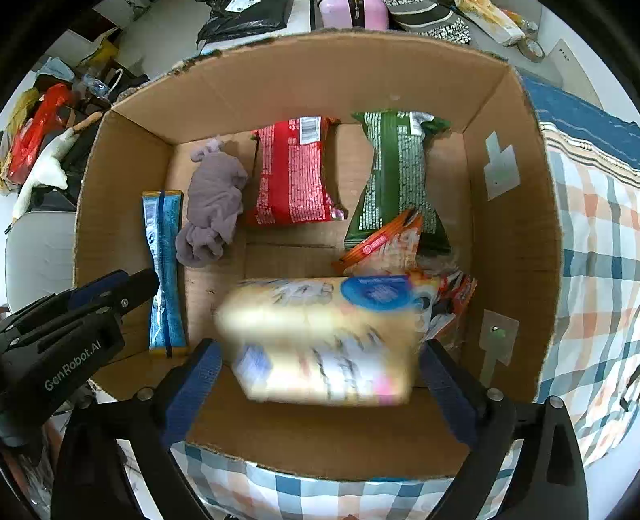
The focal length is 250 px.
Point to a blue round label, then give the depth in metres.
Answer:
[377,293], 0.123 metres

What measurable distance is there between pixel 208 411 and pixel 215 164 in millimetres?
204

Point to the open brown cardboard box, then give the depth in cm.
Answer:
(511, 223), 13.5 cm

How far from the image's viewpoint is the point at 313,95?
0.587 ft

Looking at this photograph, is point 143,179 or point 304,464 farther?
point 143,179

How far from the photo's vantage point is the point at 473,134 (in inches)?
6.96

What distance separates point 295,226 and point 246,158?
0.299 feet

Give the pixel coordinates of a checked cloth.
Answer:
(596,255)

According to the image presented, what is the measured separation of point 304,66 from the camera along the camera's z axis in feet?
0.468

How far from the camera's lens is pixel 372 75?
14.7 centimetres

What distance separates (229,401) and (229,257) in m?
0.135

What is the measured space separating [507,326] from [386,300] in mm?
99

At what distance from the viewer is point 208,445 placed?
0.111 metres

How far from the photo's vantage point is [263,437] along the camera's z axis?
129 mm

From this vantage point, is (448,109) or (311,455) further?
(448,109)

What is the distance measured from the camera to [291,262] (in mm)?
226

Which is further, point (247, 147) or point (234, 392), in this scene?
point (247, 147)

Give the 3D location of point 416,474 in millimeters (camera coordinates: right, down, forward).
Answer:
(54, 119, 92)

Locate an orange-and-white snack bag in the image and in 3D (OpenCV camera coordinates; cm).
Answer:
[382, 247], at (4.2, -0.9, 16.7)

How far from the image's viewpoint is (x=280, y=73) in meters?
0.150

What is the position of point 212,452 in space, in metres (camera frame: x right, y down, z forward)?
(-0.067, 0.118, 0.109)
